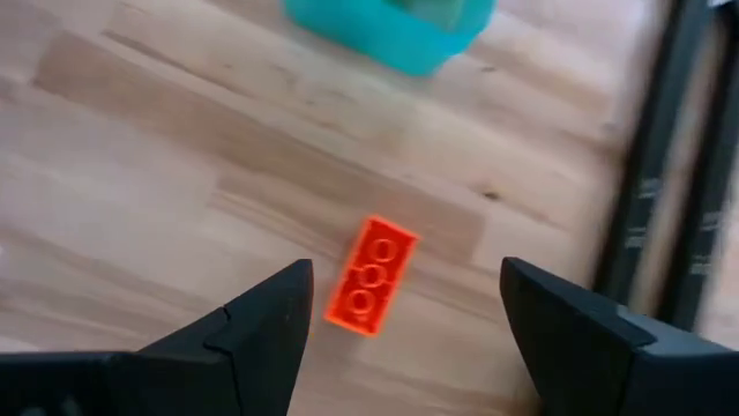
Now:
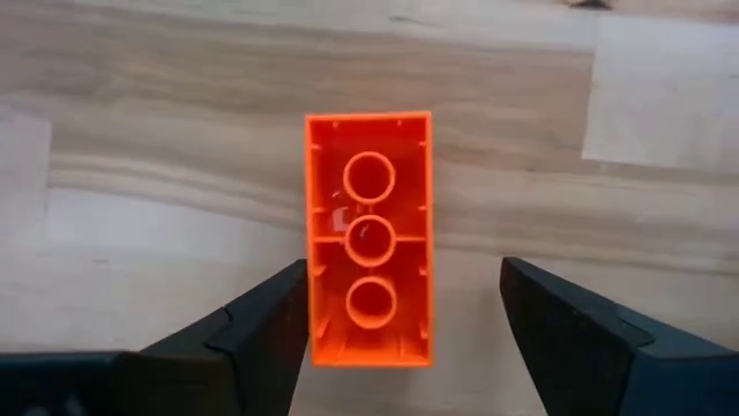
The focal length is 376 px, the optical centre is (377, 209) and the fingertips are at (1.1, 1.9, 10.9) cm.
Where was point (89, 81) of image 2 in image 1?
[248, 158]
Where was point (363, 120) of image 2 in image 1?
[390, 227]
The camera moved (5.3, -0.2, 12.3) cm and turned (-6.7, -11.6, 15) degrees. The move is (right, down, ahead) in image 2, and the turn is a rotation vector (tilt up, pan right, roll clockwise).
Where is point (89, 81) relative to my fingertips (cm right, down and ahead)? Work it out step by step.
In image 1: (248, 158)
Lens distortion: small
With the camera's turn undone = (248, 158) rotated by (6.7, 11.6, -15) degrees = (312, 141)
Shift in x = 312 - 89 = 223 px
Pixels from centre = 312 - 377 = -65 px
Depth = (focal length × move right - pixels from centre × move ahead) / shift = (376 × 5.3 - (-65) × 12.3) / 223 = (1992.8 - (-799.5)) / 223 = 2792.3 / 223 = 12.5 cm
Right of the camera = (x - centre x) × depth / focal length = (89 - 377) × 12.5 / 376 = -9.6 cm
Down from the camera = (y - centre y) × depth / focal length = (81 - 209) × 12.5 / 376 = -4.3 cm
From the fingertips = (right, down, depth) - fingertips = (-9.6, -4.3, 12.5) - (1.1, 1.9, 10.9) = (-10.7, -6.2, 1.6) cm
Would closing now pinch that exact spot? no
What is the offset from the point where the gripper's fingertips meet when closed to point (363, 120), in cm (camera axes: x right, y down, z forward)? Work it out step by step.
In image 1: (390, 227)
Lens distortion: small
With the camera's turn undone = (390, 227) rotated by (6.7, 11.6, -15) degrees = (466, 169)
Shift in x = 466 - 363 = 103 px
Pixels from centre = 466 - 377 = 89 px
Depth = (focal length × move right - pixels from centre × move ahead) / shift = (376 × 5.3 - 89 × 12.3) / 103 = (1992.8 - 1094.7) / 103 = 898.1 / 103 = 8.7 cm
Right of the camera = (x - centre x) × depth / focal length = (363 - 377) × 8.7 / 376 = -0.3 cm
Down from the camera = (y - centre y) × depth / focal length = (120 - 209) × 8.7 / 376 = -2.1 cm
From the fingertips = (right, down, depth) - fingertips = (-0.3, -2.1, 8.7) - (1.1, 1.9, 10.9) = (-1.4, -4.0, -2.2) cm
Would closing now pinch that exact spot? no
